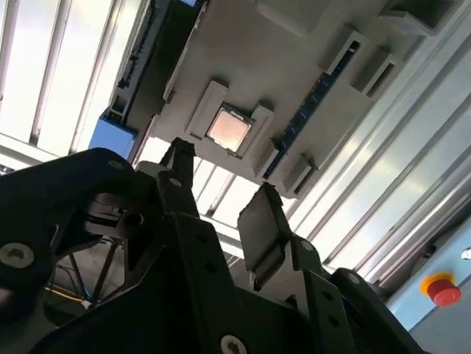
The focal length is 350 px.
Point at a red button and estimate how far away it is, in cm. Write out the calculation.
Location: (443, 292)
Opposite edges: (434, 302), (452, 284)
Apparent span = √((452 - 434)² + (302 - 284)²) = 25 px
Real span ≈ 2.8 cm
Depth = focal length × real span / apparent span = 350 × 2.8 / 25 = 39.2 cm
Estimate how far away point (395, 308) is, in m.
0.41
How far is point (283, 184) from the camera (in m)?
0.35
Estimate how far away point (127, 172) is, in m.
0.11
